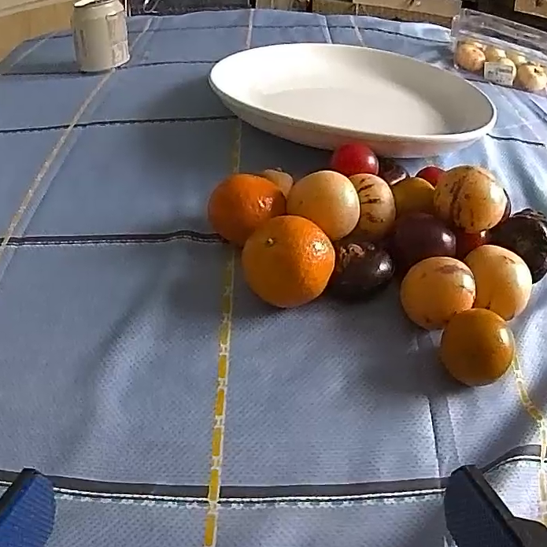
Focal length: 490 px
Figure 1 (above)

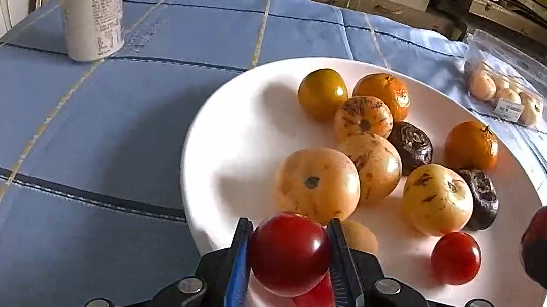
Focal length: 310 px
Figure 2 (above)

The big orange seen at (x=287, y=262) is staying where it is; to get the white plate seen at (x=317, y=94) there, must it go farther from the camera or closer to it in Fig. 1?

Closer.

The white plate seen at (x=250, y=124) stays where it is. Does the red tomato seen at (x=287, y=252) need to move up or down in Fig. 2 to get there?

Up.

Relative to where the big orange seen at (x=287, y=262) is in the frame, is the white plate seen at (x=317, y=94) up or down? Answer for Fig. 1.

Up.

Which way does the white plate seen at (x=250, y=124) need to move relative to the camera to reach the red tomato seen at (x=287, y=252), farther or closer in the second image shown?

Closer.

